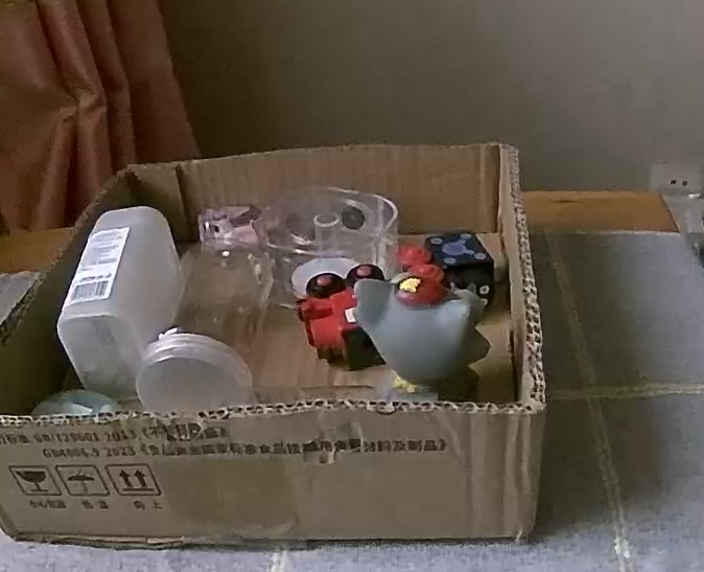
Let me know the depth of the grey checked cloth at column 661, row 545. In cm, please. Answer: I'd estimate 30.1 centimetres.
Could you tell me how far apart the grey checked cloth at column 661, row 545 and the open cardboard box at column 264, row 472 really are? In cm, please. Answer: approx 17.1 centimetres
Is it the dark dice cube at column 468, row 257 or the open cardboard box at column 264, row 472 that's farther from the camera? Answer: The dark dice cube is further away.
Need depth of the surface at column 562, row 387 from the camera. In cm, please. Answer: Approximately 39.0 centimetres.
Please tell me whether the grey toy bird at column 426, row 336 or the surface at column 214, row 314 is farther from the camera. Answer: The surface at column 214, row 314 is more distant.
Which is at less depth: the surface at column 533, row 82 or the surface at column 658, row 481? Answer: The surface at column 658, row 481 sits closer.
Which lies at the greater depth: the surface at column 391, row 375 or the surface at column 671, row 82? Answer: The surface at column 671, row 82, by depth.
